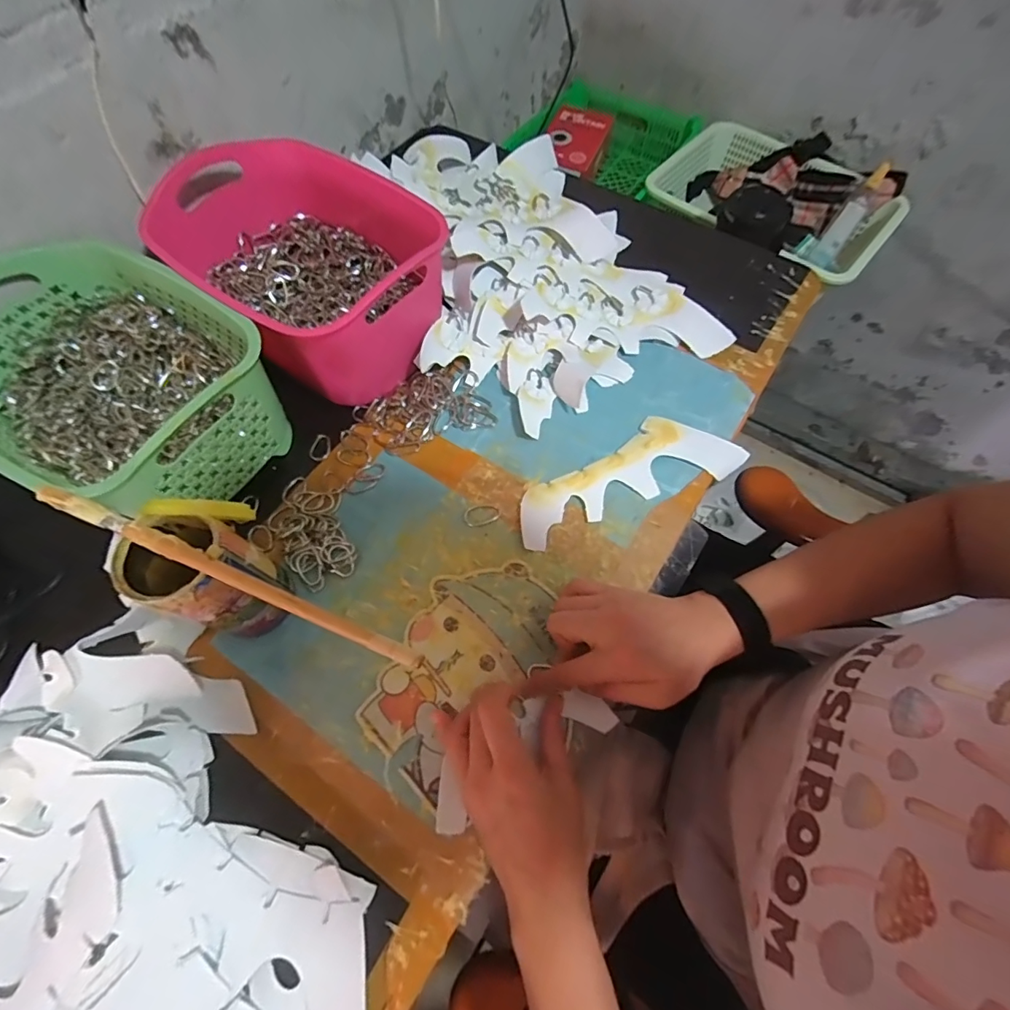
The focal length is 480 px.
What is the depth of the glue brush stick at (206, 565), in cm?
28.4
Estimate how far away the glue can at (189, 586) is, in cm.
34.4
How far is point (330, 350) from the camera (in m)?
0.422
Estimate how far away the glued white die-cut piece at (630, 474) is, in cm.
44.9
